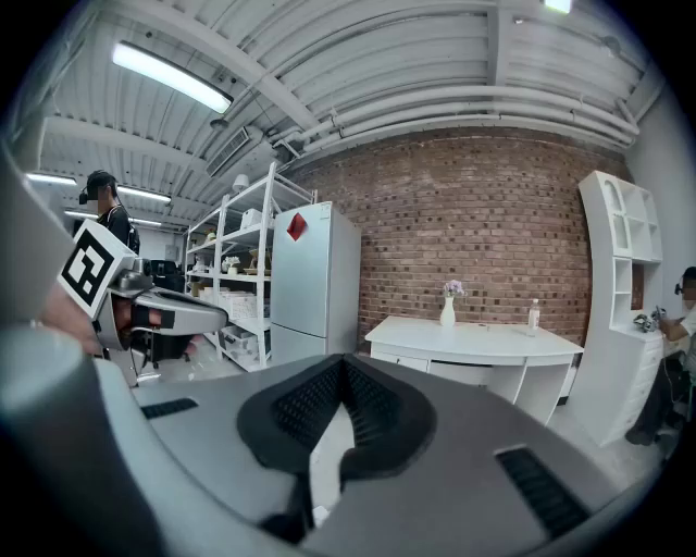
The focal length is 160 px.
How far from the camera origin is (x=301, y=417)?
0.215 ft

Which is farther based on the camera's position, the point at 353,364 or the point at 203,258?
the point at 203,258

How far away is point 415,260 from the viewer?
127.9 cm

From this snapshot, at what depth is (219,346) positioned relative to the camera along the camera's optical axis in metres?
1.58

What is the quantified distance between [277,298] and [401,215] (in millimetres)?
1202

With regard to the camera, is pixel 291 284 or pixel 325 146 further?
pixel 325 146

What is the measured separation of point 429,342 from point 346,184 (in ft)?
5.23

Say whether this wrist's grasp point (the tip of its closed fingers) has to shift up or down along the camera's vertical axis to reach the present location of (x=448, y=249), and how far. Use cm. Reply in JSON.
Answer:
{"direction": "up", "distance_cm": 24.9}

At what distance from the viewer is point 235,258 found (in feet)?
5.04

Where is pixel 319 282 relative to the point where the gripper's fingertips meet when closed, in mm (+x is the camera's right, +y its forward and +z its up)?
(-156, 863, 8)

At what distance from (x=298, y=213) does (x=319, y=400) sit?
113.8 cm

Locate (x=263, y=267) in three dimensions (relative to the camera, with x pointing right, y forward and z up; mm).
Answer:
(-634, 1183, 59)

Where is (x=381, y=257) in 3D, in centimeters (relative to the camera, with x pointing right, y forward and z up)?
(30.2, 141.5, 15.3)

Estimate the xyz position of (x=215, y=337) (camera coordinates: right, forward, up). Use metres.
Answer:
(-1.576, 1.609, -0.761)

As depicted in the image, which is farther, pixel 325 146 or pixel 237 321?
pixel 325 146

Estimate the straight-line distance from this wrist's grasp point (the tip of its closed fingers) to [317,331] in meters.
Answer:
0.93

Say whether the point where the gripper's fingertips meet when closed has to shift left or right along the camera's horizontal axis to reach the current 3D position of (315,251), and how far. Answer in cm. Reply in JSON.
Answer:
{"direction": "left", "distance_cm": 18.0}

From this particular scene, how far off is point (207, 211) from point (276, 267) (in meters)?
4.06

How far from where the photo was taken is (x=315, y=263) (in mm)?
984

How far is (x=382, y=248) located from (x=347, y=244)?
1.238ft

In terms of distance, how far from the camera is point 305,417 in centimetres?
6.8

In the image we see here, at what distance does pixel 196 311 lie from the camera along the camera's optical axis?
142 millimetres

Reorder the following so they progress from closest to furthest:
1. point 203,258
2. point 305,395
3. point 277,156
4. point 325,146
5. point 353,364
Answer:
point 305,395
point 353,364
point 325,146
point 277,156
point 203,258

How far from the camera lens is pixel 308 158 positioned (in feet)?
5.91

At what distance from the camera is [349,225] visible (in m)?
1.22

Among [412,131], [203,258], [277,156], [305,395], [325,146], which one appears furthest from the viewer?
[203,258]

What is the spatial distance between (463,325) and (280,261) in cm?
139.1
